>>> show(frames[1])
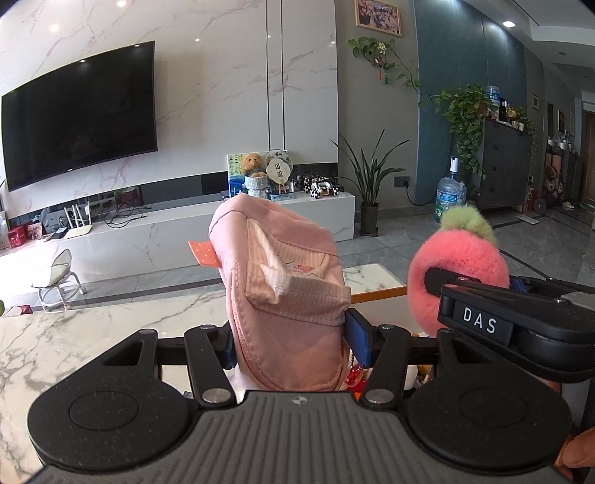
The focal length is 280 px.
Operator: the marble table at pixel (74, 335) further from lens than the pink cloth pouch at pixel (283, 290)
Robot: Yes.
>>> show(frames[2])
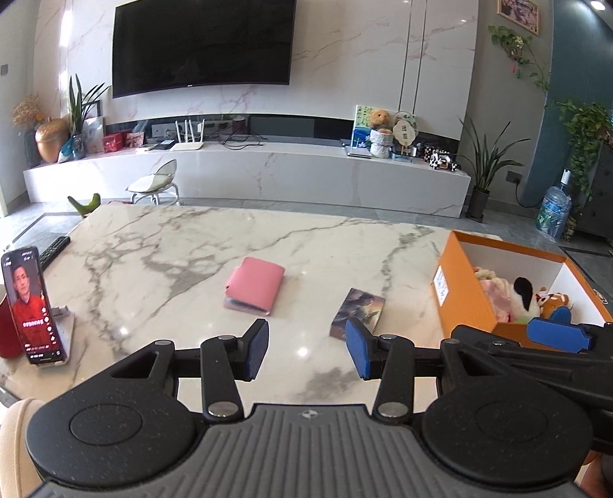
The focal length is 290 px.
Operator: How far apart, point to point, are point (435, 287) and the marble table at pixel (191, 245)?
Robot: About 46.2 centimetres.
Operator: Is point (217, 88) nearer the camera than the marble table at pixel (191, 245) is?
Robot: No.
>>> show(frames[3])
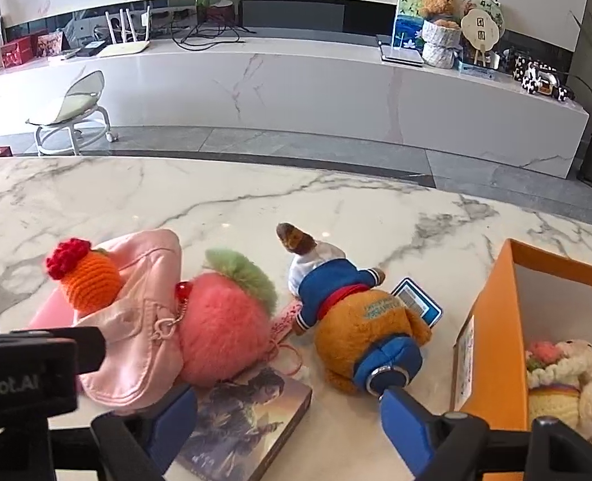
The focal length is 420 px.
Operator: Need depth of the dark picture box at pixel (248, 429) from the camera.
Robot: About 23.6 centimetres.
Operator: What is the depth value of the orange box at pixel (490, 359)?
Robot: About 21.8 centimetres.
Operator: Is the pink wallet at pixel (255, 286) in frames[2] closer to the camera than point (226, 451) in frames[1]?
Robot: No.
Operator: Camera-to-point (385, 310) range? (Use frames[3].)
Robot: About 27.7 centimetres.
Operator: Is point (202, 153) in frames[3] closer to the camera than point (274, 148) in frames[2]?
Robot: Yes.
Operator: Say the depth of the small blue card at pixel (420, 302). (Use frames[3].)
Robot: About 30.8 centimetres.
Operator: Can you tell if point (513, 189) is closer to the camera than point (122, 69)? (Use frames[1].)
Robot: No.
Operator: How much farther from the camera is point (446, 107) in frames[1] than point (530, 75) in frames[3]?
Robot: 56.5 centimetres.
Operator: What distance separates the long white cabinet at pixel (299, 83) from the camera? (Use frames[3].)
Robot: About 140.0 centimetres.
